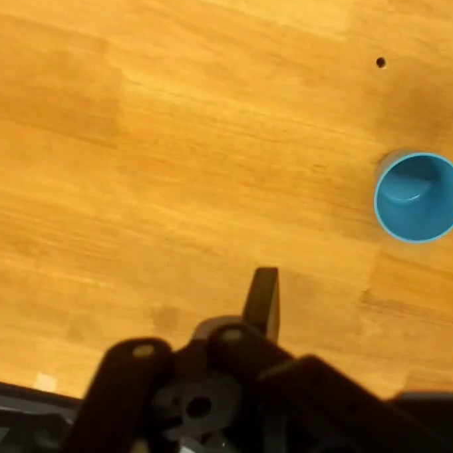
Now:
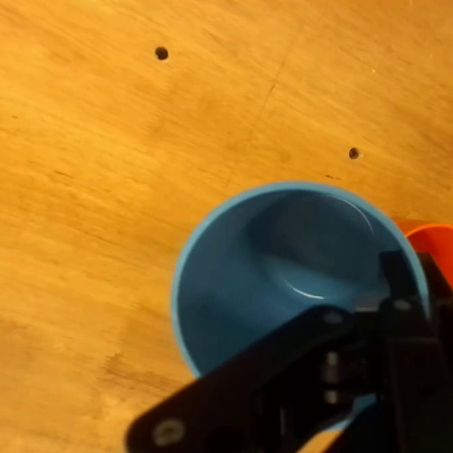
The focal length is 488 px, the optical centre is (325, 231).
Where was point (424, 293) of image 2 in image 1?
on the gripper
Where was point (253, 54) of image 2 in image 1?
[451, 47]
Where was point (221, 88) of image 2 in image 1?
[427, 80]
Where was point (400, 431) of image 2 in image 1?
on the gripper
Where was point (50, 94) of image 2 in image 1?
[306, 109]
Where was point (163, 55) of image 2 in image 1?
[382, 64]
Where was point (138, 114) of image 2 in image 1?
[368, 113]
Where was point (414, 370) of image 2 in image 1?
on the gripper
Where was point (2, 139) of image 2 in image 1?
[279, 148]
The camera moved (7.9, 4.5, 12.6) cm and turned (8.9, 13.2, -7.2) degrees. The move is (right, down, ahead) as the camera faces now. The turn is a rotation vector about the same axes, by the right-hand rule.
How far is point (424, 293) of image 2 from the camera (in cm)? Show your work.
Match in image 1: it moves with the camera, so can't triangulate
Depth by eye ≈ 14.4 cm
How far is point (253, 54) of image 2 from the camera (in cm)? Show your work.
Match in image 1: (451, 47)
Lens distortion: small
Without the rotation = (451, 47) rotated by (-8.9, -13.2, 7.2) degrees = (349, 143)
Disparity in x = 349 - 253 = 96 px
Pixels from centre = 349 - 325 = 24 px
Depth = (focal length * move right - pixels from centre * move ahead) / disparity = (488 * 7.9 - 24 * 12.6) / 96 = (3855.2 - 302.4) / 96 = 3552.8 / 96 = 37.0 cm
